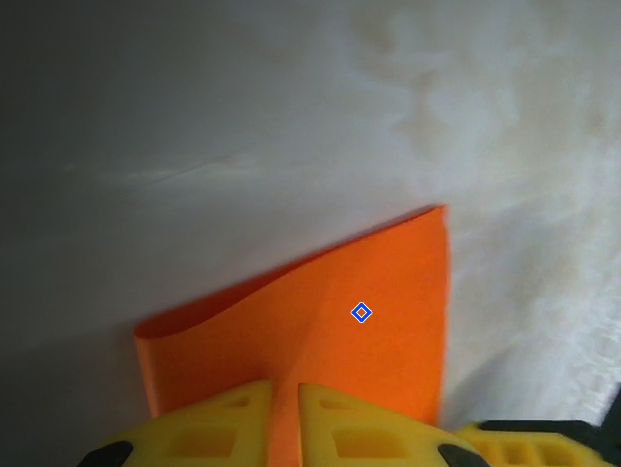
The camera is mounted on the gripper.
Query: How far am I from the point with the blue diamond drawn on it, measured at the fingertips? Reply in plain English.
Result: Around 3.1cm, I'd say.
